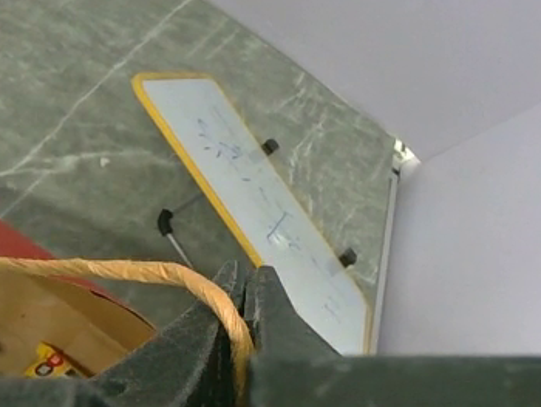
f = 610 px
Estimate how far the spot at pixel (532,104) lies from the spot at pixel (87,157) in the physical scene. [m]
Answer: 0.507
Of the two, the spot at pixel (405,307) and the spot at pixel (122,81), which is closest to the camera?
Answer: spot at pixel (122,81)
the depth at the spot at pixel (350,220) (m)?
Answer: 0.721
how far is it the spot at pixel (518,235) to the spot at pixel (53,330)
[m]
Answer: 0.465
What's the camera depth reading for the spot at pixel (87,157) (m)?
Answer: 0.547
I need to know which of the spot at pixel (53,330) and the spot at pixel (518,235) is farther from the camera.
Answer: spot at pixel (518,235)
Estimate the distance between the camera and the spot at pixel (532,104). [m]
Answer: 0.712
